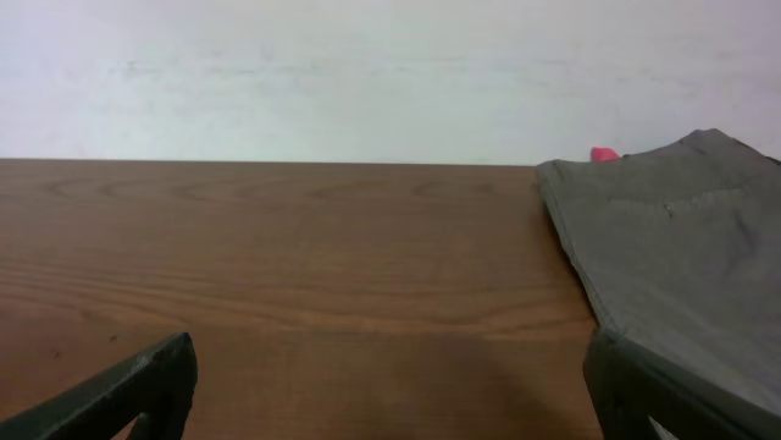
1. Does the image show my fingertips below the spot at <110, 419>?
no
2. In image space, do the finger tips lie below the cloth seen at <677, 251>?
yes
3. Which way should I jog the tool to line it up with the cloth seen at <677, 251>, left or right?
right
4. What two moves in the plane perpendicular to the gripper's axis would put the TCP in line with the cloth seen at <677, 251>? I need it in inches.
right 11.2; down 4.6
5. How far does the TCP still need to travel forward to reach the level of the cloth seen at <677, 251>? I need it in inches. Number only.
10.5
